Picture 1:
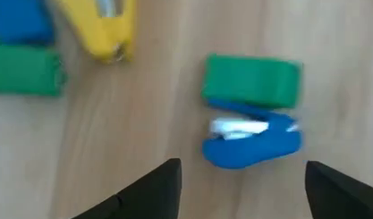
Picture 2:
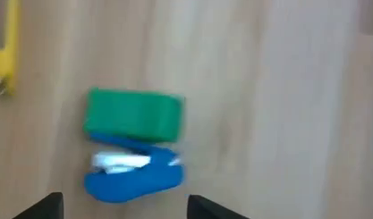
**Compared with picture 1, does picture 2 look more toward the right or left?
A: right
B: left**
A

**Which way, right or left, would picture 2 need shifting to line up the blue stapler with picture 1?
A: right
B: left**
A

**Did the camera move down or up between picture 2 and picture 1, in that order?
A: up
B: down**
B

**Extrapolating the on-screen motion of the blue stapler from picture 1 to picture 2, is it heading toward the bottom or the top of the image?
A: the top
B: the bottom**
B

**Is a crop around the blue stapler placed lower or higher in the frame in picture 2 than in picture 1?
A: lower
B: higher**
A

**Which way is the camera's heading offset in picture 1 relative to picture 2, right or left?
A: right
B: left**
B

